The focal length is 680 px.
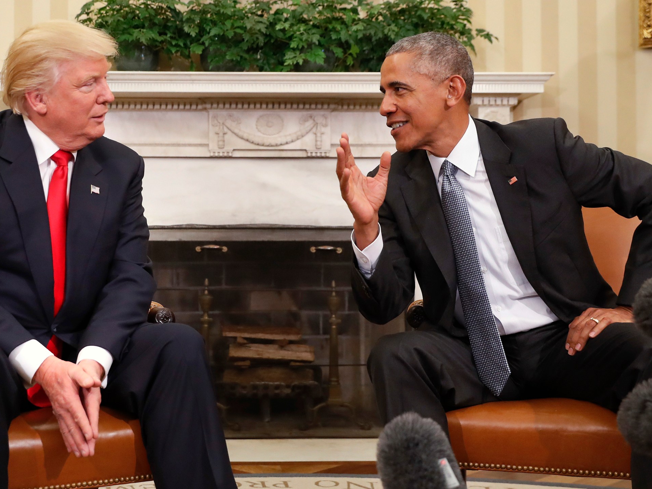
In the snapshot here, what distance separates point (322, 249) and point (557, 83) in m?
1.40

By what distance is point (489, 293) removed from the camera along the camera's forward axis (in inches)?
71.3

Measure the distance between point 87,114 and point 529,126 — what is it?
1189mm

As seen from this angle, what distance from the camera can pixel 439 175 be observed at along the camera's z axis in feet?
6.19

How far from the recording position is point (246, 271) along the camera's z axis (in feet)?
10.8

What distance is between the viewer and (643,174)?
71.5 inches

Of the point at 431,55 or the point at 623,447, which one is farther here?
the point at 431,55

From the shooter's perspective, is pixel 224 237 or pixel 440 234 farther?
pixel 224 237

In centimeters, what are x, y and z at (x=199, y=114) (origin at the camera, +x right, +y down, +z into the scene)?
(-61, -62, 324)

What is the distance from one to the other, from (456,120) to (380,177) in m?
0.33

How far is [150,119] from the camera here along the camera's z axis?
3.22 metres

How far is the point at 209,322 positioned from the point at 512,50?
6.53 feet

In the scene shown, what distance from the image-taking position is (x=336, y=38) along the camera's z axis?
119 inches

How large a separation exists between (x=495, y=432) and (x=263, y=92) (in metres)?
1.98

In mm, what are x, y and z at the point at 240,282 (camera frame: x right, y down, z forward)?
(-415, 185, 3289)

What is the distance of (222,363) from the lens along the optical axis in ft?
10.6

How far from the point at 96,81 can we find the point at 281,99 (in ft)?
5.05

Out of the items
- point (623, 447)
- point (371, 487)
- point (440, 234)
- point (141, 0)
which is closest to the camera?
point (623, 447)

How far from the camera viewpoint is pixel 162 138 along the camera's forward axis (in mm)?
3234

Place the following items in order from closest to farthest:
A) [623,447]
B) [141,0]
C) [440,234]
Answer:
[623,447] < [440,234] < [141,0]

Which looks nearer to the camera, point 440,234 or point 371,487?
point 440,234

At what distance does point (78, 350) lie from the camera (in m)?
1.63

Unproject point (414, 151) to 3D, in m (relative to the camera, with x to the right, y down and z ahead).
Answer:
(0.26, -0.27, 2.00)
